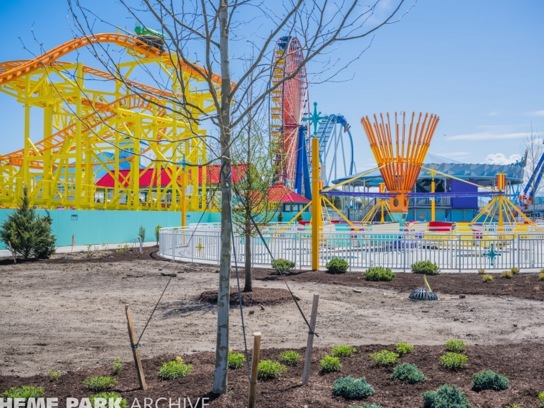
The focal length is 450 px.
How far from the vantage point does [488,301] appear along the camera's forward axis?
28.3 ft

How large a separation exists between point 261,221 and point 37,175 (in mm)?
28575

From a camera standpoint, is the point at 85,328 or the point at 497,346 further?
the point at 85,328

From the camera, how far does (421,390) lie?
4133mm

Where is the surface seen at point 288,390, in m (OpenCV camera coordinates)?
(0.16, 1.72, 4.17)

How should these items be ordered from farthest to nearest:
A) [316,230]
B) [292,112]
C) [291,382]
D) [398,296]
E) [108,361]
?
[292,112] > [316,230] > [398,296] > [108,361] > [291,382]

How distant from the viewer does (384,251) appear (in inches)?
522

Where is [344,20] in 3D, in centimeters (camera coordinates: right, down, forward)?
(60, -152, 374)

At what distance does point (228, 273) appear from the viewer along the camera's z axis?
12.9 feet

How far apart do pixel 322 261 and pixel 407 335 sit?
7.86 m

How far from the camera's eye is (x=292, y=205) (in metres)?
45.0

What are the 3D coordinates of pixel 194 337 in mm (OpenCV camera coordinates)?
(-1073, 1846, 6338)

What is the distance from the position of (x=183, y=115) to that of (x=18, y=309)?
650 cm

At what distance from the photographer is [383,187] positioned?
42.0 metres

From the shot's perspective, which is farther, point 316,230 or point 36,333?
point 316,230

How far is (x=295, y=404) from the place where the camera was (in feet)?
12.7

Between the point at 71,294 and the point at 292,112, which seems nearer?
the point at 71,294

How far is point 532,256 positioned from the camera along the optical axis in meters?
12.7

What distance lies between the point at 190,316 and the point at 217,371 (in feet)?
12.5

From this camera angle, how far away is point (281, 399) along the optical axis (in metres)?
3.97

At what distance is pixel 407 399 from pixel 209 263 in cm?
1192

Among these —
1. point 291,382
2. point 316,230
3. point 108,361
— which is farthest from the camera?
point 316,230

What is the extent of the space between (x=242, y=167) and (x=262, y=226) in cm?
246
